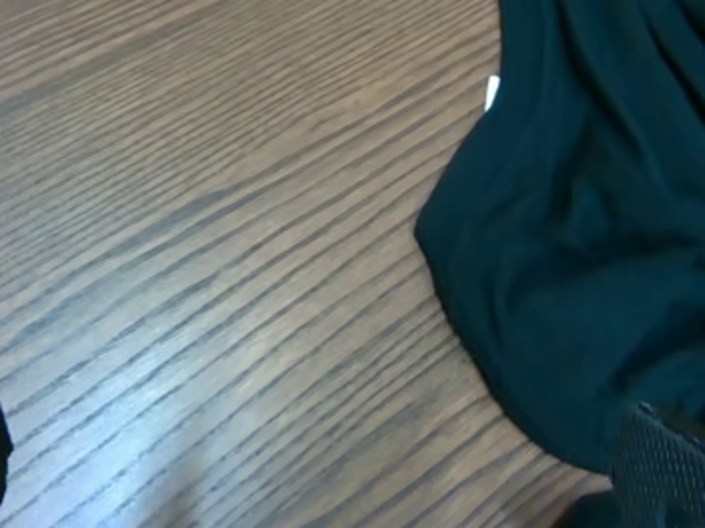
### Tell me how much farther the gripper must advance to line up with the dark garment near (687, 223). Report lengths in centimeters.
about 17.4cm

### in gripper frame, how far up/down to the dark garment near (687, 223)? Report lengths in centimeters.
5.4cm down

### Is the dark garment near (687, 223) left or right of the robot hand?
right

